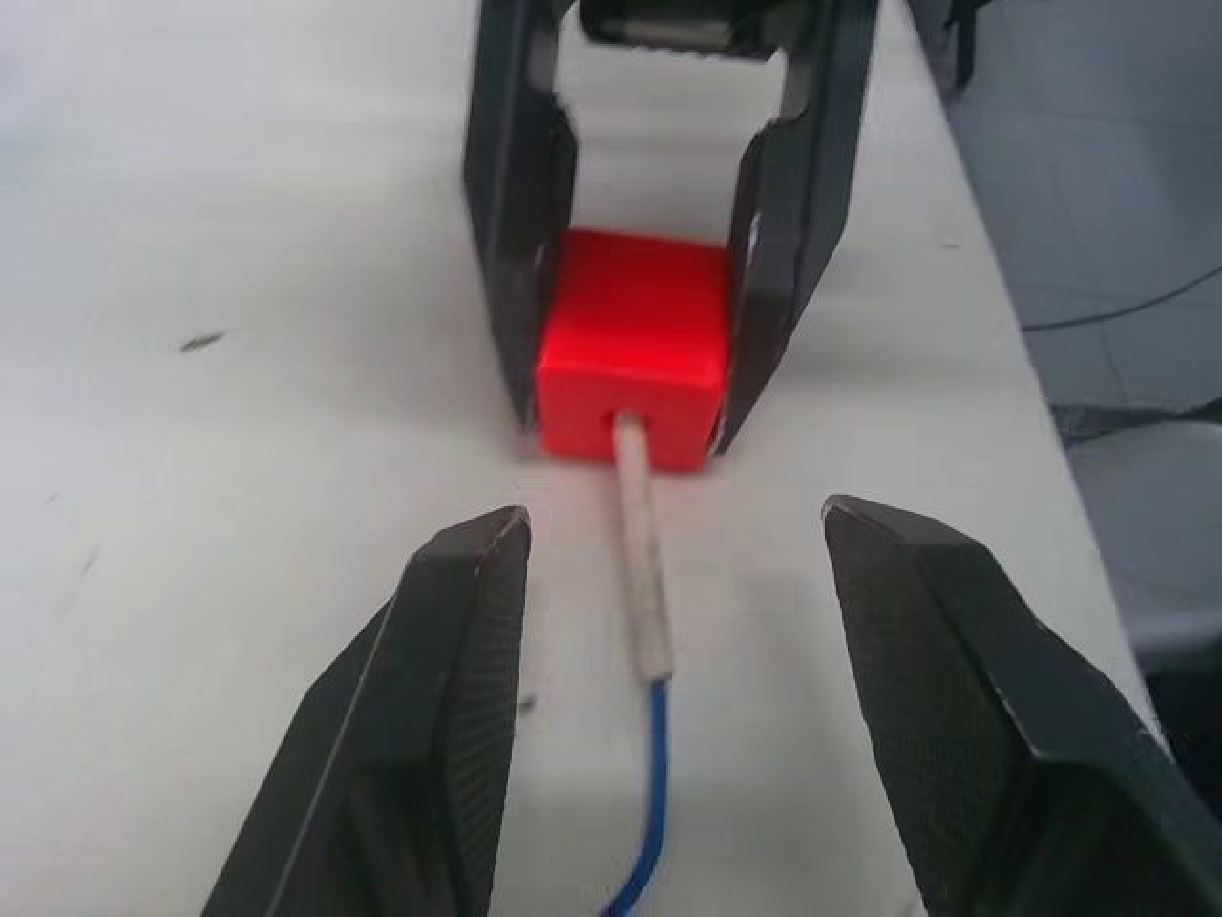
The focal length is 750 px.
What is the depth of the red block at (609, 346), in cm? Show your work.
True size: about 3.0 cm
Endpoints: (542, 338), (726, 361)
Size in pixels = sqrt((726 - 542)^2 + (361 - 338)^2) = 185 px
Distance from the camera = focal length * true size / size in pixels = 750 * 3.0 / 185 = 12.2 cm
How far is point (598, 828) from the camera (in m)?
0.108
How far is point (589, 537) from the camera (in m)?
0.133
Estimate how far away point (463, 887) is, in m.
0.064
